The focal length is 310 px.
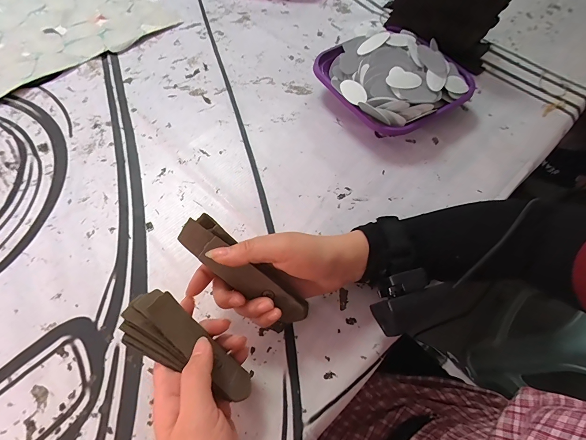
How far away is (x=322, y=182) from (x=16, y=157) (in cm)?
39.0

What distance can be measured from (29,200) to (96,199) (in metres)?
0.076

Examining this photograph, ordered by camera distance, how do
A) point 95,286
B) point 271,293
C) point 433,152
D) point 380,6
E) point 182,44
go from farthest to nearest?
point 380,6, point 182,44, point 433,152, point 95,286, point 271,293

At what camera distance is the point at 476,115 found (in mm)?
464

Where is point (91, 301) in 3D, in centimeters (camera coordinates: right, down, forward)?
(-20.1, 8.1, 30.8)

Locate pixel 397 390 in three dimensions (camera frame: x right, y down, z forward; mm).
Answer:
(133, 217, 392)

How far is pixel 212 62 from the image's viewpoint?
0.498 meters

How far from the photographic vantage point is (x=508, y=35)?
0.558m

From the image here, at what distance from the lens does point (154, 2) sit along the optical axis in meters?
0.574

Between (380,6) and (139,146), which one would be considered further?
(380,6)

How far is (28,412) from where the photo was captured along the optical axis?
261mm

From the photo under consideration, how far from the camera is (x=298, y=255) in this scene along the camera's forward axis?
9.65 inches

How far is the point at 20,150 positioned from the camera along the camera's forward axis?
398mm

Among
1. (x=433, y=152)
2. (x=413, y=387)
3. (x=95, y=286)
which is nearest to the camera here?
(x=95, y=286)

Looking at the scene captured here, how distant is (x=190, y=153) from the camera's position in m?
0.404

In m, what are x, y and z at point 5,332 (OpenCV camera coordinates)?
(-0.271, 0.107, 0.292)

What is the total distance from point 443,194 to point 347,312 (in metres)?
0.201

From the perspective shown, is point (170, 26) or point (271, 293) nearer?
point (271, 293)

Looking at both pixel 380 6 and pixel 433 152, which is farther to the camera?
pixel 380 6

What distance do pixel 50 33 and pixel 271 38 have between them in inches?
14.53

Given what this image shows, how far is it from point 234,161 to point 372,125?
18.3 centimetres

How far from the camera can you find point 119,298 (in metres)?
0.311
